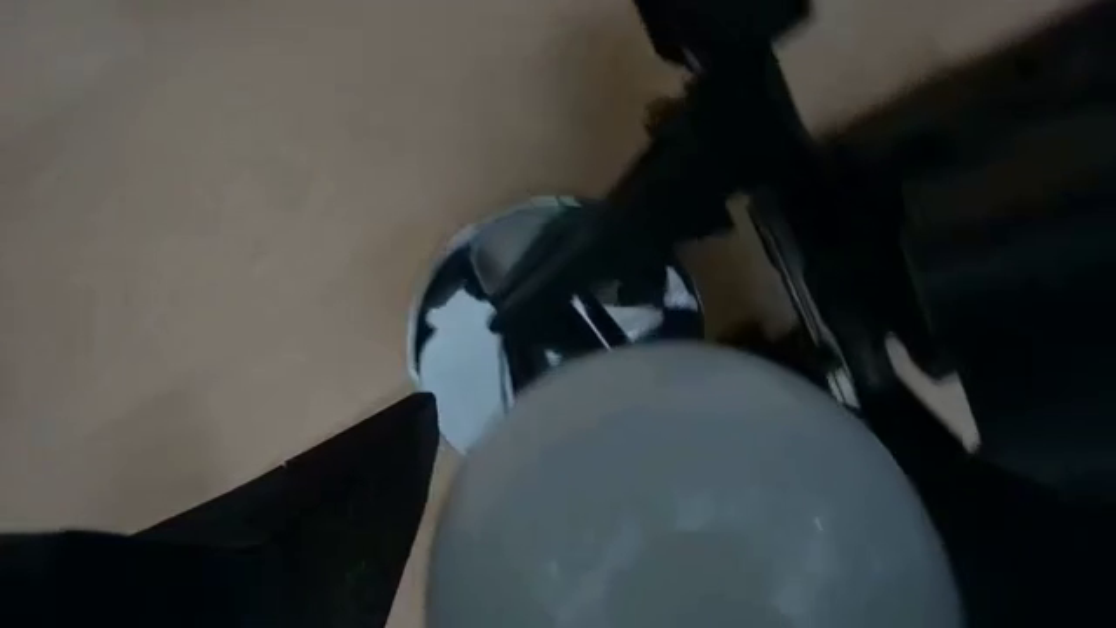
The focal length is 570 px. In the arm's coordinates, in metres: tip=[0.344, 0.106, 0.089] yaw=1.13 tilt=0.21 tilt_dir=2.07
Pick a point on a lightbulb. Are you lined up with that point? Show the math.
Lightbulb: pixel (698, 489)
Where the gripper would land: (614, 412)
Error right in the image ≈ -0.002 m
Error up in the image ≈ 0.009 m, after correcting for the viewing angle (in raw pixels, the point is below the landing spot)
Image right, in the arm's axes = (cos(yaw), sin(yaw)) = (cos(1.13), sin(1.13)) = (0.427, 0.904)
Image up, in the arm's axes = (-sin(yaw), cos(yaw)) = (-0.904, 0.427)
Move = error right × image right + error up × image up = -0.002 × (0.427, 0.904) + 0.009 × (-0.904, 0.427) = (-0.009, 0.002) m
Goal = tip + move = (0.344, 0.106) + (-0.009, 0.002) = (0.335, 0.108) m
Distance to move = √((-0.009)² + 0.002²) = 0.009 m
Lined up (within 0.02 m)? 0.009 < 0.02, so yes
